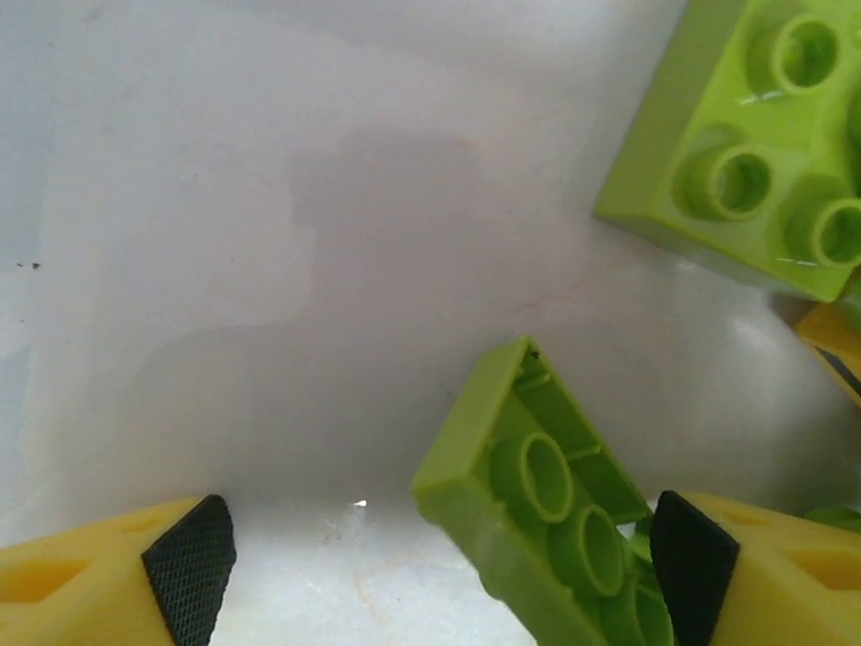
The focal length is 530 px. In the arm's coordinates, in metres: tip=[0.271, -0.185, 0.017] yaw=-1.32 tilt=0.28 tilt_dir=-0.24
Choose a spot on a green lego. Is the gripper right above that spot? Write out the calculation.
Green lego: pixel (518, 478)
Where the gripper would land: (439, 515)
Error right in the picture ≈ 0.008 m
Error up in the picture ≈ 0.019 m
Picture right, in the arm's axes = (cos(yaw), sin(yaw)) = (cos(-1.32), sin(-1.32)) = (0.248, -0.969)
Picture up, in the arm's axes = (-sin(yaw), cos(yaw)) = (0.969, 0.248)
Move = error right × picture right + error up × picture up = 0.008 × (0.248, -0.969) + 0.019 × (0.969, 0.248) = (0.020, -0.003) m
Target = tip + move = (0.271, -0.185) + (0.020, -0.003) = (0.291, -0.188) m
Distance to move = √(0.020² + (-0.003)²) = 0.02022 m
Lined up (within 0.02 m)? 0.02022 ≥ 0.02, so no
